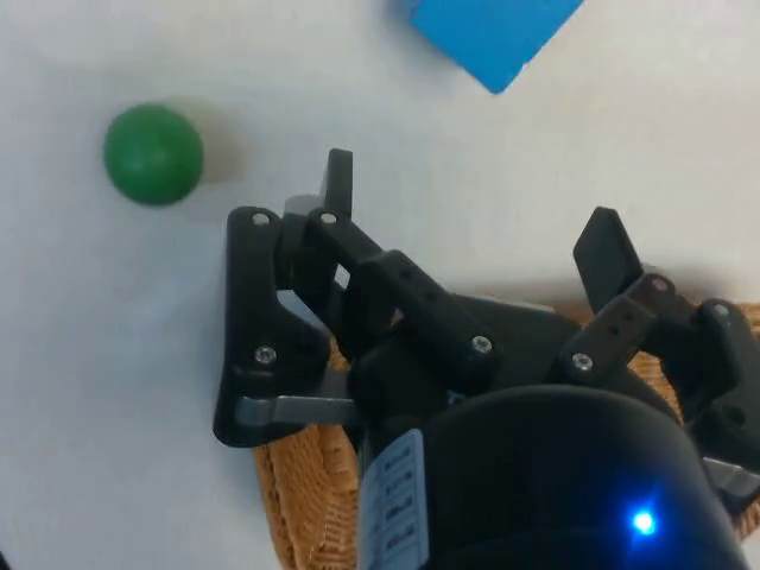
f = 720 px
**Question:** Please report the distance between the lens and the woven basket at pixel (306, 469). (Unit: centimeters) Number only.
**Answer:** 43.5

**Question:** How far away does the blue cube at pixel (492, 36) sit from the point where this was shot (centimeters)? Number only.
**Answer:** 26.9

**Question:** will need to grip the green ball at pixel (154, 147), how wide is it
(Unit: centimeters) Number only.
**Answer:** 4.0

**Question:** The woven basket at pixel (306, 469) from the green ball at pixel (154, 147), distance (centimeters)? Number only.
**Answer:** 21.8

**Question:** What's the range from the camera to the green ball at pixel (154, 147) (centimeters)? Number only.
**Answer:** 30.3

